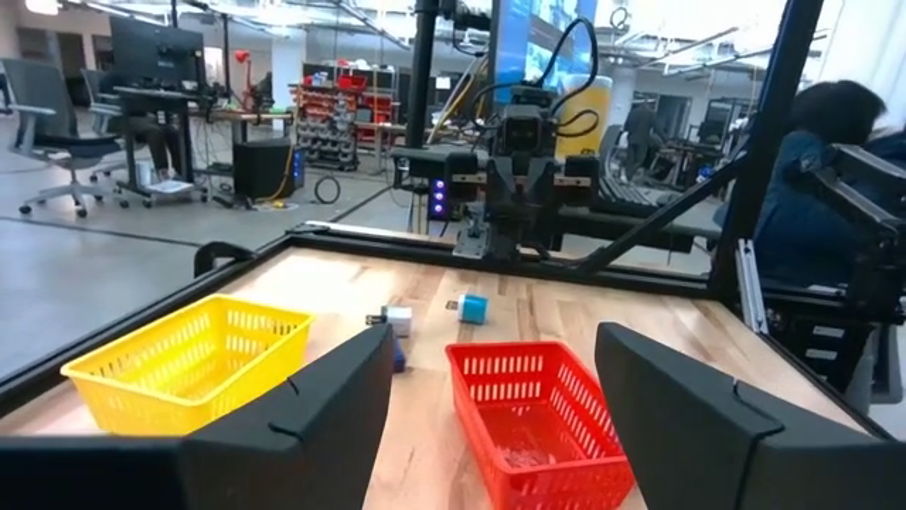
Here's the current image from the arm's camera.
Query: In the wrist camera image, what side-to-side and up-down translation aligns the tool tip with the yellow tray at pixel [190, 367]?
[A] 25 centimeters to the left, 18 centimeters up
[B] 25 centimeters to the right, 18 centimeters down
[C] 25 centimeters to the right, 18 centimeters up
[D] 25 centimeters to the left, 18 centimeters down
Result: [D] 25 centimeters to the left, 18 centimeters down
Query: In the wrist camera image, what side-to-side and up-down translation aligns the tool tip with the red tray at pixel [530, 403]?
[A] 5 centimeters to the right, 21 centimeters up
[B] 5 centimeters to the right, 21 centimeters down
[C] 5 centimeters to the left, 21 centimeters down
[D] 5 centimeters to the left, 21 centimeters up
Result: [B] 5 centimeters to the right, 21 centimeters down
Query: how far forward along the approach axis is the yellow tray at pixel [190, 367] relative to the finger tips
[A] 17 centimeters
[B] 38 centimeters
[C] 58 centimeters
[D] 25 centimeters
Result: [D] 25 centimeters
Query: Still short of the red tray at pixel [530, 403] after the jaws advance 10 centimeters straight ahead?
[A] Yes
[B] No
Result: [A] Yes
